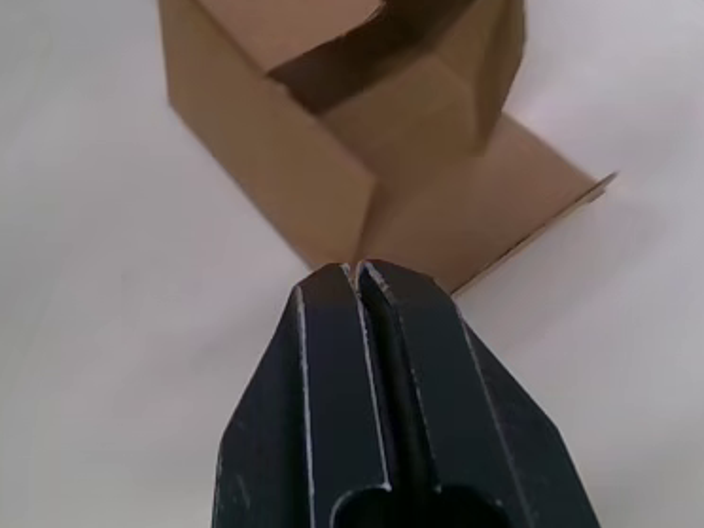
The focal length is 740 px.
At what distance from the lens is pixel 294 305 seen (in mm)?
80

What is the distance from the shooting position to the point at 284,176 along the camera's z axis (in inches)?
9.18

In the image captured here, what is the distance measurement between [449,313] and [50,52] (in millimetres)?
269

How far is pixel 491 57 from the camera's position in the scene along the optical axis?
0.245 m

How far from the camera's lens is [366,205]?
206 millimetres

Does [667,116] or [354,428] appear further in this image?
[667,116]

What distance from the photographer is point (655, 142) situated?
281 millimetres

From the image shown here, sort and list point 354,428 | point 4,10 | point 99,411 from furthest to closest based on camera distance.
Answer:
point 4,10, point 99,411, point 354,428

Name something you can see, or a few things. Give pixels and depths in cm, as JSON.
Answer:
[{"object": "box", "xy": [330, 21], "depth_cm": 20.9}]

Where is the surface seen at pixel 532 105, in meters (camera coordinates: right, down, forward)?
(0.068, -0.060, 0.288)

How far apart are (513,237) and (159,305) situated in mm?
119

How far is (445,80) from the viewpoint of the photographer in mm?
287

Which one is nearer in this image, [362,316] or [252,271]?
[362,316]

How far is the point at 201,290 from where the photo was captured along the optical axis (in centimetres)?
24.4

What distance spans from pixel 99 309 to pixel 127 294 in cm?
1.0

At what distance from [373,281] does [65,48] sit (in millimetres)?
258

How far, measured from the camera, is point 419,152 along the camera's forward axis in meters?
0.271

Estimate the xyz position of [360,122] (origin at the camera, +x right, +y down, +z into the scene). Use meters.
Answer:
(0.003, -0.052, 0.277)
